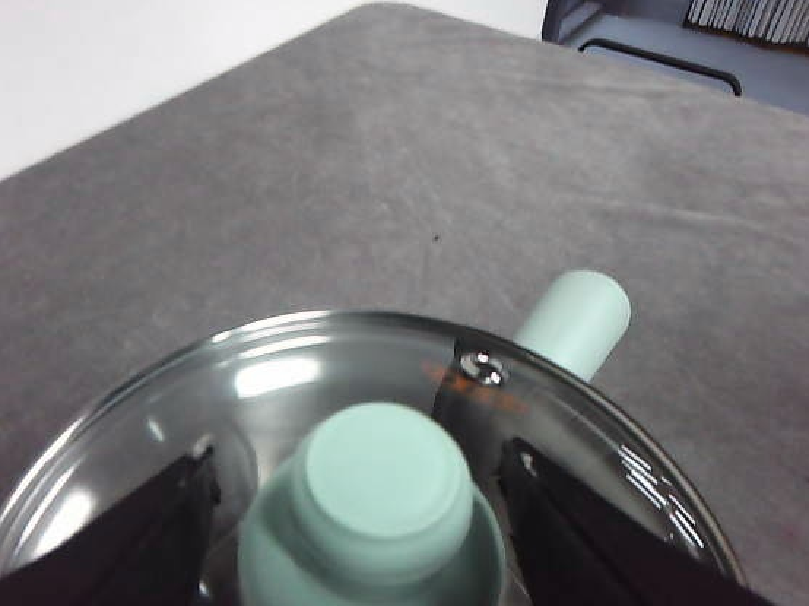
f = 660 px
Question: What's the lateral misalignment of the lid seen at (247, 390) relative to the jaws?
Answer: 0.032 m left.

Question: Give the along-axis distance from the fingertip plane to the lid seen at (247, 390).
Answer: Estimated 0.058 m.

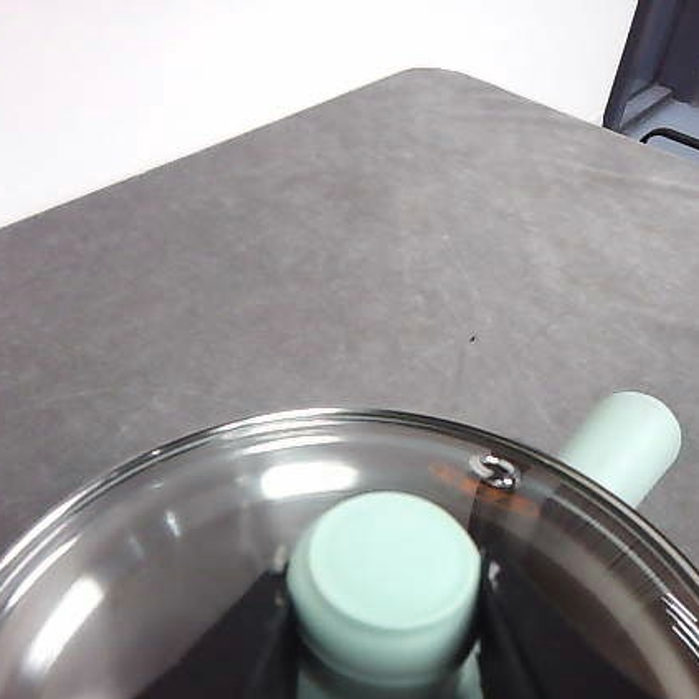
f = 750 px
Question: What's the lateral misalignment of the lid relative to the jaws?
Answer: 0.058 m left.

Question: Give the along-axis distance from the fingertip plane to the lid.
Answer: Estimated 0.040 m.

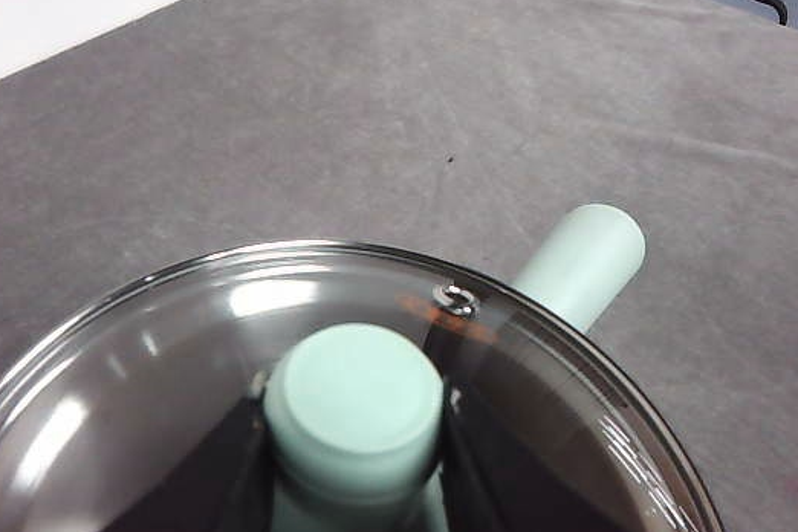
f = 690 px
Question: What's the lateral misalignment of the lid seen at (123, 389) relative to the jaws?
Answer: 0.059 m left.

Question: Give the along-axis distance from the fingertip plane to the lid seen at (123, 389).
Answer: Estimated 0.044 m.

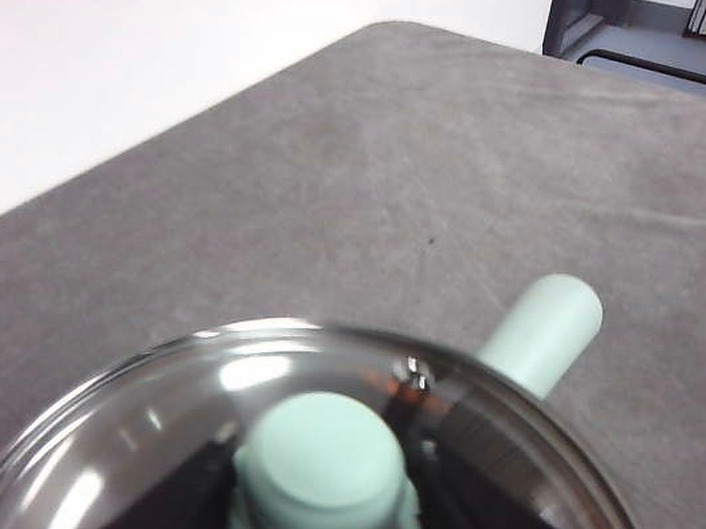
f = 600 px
Question: What's the lateral misalignment of the lid seen at (120, 432) relative to the jaws?
Answer: 0.059 m left.

Question: Give the along-axis distance from the fingertip plane to the lid seen at (120, 432).
Answer: Estimated 0.043 m.

